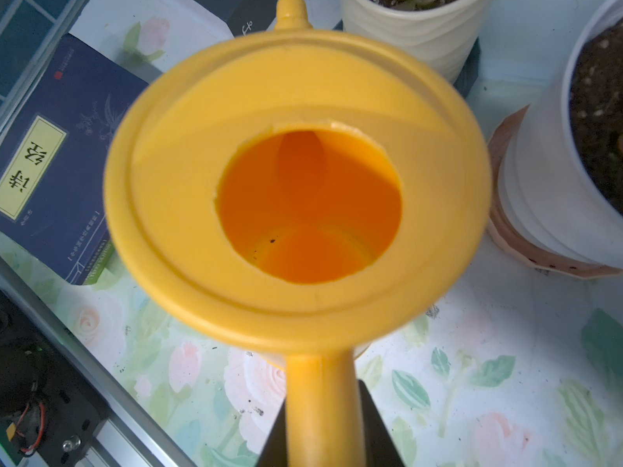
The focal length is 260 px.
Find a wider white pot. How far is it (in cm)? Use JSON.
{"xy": [560, 213], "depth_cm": 13.0}
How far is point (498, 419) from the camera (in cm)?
20.5
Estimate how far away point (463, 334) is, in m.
0.215
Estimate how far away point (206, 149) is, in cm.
6.4
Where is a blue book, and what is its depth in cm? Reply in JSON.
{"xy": [39, 197], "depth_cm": 24.8}
